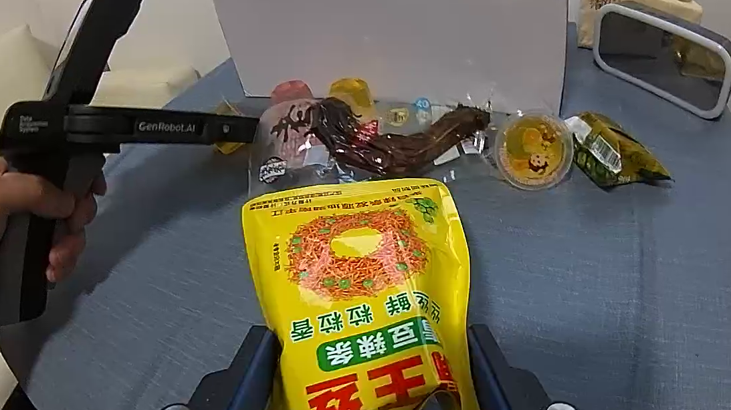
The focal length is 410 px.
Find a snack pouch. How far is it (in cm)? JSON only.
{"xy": [359, 272], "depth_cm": 12.3}
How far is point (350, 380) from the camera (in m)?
0.099
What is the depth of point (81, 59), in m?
0.165
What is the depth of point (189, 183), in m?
0.285
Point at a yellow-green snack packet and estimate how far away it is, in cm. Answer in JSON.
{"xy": [608, 154], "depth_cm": 20.5}
